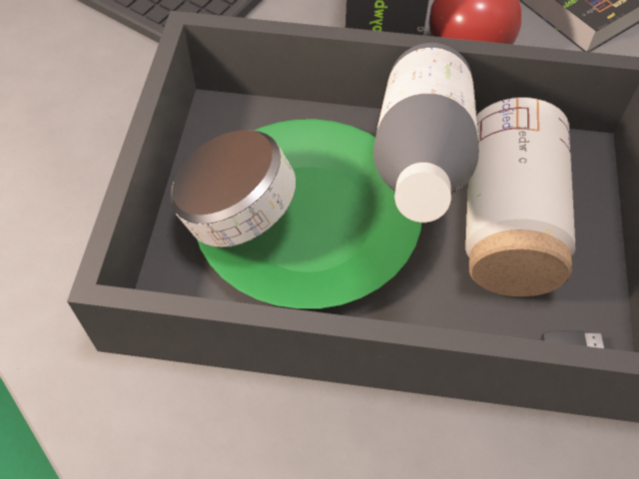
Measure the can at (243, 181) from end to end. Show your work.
Real span ≈ 8.1 cm
Endpoints: (186, 224), (282, 152)
Span in pixels = √((282 - 186)² + (224 - 152)²) = 120 px
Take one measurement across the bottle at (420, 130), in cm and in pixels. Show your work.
Real span ≈ 6.0 cm
Endpoints: (380, 122), (477, 143)
Span in pixels = √((477 - 380)² + (143 - 122)²) = 99 px
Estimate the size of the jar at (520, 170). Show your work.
Real span ≈ 14.2 cm
Endpoints: (520, 98), (520, 295)
Span in pixels = 295 - 98 = 197 px
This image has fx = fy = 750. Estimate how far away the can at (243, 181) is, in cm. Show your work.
Distance from the camera = focal length × real span / span in pixels = 750 × 8.1 / 120 = 50.6 cm
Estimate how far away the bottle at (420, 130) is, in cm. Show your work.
Distance from the camera = focal length × real span / span in pixels = 750 × 6.0 / 99 = 45.5 cm
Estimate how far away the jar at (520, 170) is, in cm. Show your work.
Distance from the camera = focal length × real span / span in pixels = 750 × 14.2 / 197 = 54.1 cm
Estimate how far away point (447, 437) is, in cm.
48.4
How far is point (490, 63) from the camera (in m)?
0.57
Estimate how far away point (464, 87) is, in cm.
50.0
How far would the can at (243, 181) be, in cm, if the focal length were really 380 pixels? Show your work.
Distance from the camera = focal length × real span / span in pixels = 380 × 8.1 / 120 = 25.6 cm
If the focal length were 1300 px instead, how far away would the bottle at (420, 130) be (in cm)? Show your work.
Distance from the camera = focal length × real span / span in pixels = 1300 × 6.0 / 99 = 78.8 cm
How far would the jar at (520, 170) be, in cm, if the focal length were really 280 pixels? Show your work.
Distance from the camera = focal length × real span / span in pixels = 280 × 14.2 / 197 = 20.2 cm
